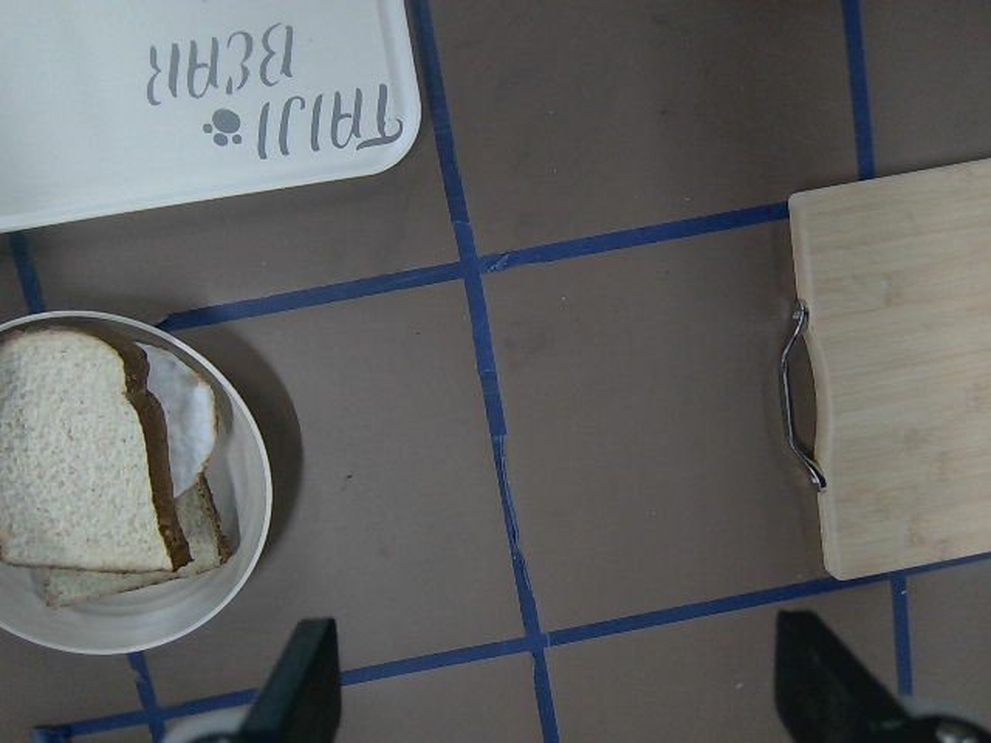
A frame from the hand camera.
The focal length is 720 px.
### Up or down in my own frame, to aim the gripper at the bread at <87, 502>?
Move down.

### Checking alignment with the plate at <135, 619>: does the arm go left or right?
It's left for the plate at <135, 619>.

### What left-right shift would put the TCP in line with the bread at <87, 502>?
234 mm left.

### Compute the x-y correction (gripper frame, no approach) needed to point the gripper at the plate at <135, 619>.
The gripper should go 228 mm left and 118 mm down.

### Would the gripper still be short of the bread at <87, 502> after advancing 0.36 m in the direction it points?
nope

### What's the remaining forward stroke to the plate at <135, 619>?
About 253 mm along the axis.

